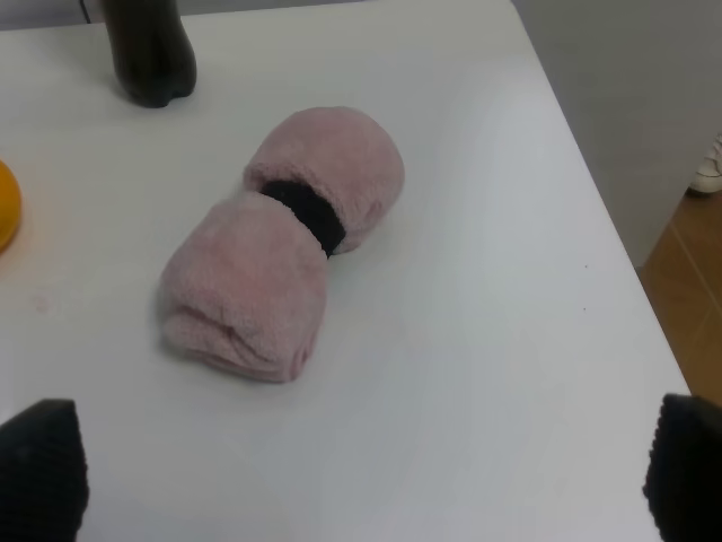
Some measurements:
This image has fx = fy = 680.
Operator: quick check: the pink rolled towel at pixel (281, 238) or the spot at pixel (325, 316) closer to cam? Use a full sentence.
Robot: In the comparison between the pink rolled towel at pixel (281, 238) and the spot at pixel (325, 316), the closer to the camera is the pink rolled towel at pixel (281, 238).
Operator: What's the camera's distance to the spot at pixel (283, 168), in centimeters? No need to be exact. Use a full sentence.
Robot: The spot at pixel (283, 168) is at a depth of 41 centimeters.
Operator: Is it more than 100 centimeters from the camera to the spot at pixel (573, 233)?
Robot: no
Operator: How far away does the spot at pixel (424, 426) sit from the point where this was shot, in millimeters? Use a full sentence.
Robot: Seen from the camera, the spot at pixel (424, 426) lies at a depth of 383 millimeters.
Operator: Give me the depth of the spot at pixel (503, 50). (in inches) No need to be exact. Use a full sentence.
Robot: The depth of the spot at pixel (503, 50) is 23 inches.
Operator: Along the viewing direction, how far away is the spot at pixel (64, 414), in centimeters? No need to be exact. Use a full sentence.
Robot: Along the camera's viewing axis, the spot at pixel (64, 414) is 10 centimeters out.
